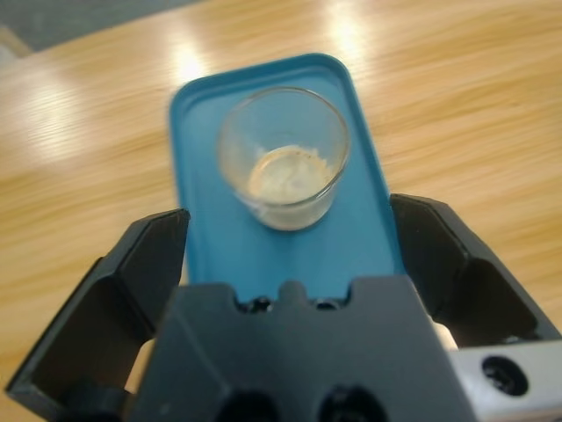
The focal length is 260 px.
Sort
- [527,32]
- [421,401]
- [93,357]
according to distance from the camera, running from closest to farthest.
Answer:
[421,401] < [93,357] < [527,32]

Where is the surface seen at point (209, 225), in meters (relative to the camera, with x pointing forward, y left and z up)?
(0.222, 0.066, 0.002)

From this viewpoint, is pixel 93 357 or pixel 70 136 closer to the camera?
pixel 93 357

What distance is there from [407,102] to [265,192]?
0.152 meters

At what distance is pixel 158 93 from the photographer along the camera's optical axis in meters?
0.258

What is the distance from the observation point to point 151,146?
246mm

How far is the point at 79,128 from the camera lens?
25.7 cm

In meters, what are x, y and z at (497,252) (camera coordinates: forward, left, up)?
(0.198, -0.161, -0.019)

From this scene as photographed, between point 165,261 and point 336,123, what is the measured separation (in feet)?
0.623

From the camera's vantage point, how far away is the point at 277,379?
0.137 ft

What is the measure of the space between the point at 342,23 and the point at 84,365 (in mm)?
326

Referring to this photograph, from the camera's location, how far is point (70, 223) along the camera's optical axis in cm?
23.6

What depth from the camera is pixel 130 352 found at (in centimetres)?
7.8

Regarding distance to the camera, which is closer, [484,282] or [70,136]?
[484,282]

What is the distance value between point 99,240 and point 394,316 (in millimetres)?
259

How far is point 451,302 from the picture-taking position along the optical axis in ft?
0.264

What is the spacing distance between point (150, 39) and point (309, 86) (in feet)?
0.603

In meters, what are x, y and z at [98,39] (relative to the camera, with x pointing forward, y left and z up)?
(0.282, 0.209, 0.209)

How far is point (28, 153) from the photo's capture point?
0.257m

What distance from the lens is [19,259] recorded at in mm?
233

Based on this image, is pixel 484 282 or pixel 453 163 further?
pixel 453 163

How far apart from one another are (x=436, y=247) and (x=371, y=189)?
0.138 meters

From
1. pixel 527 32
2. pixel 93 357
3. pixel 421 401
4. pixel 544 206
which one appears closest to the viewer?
pixel 421 401
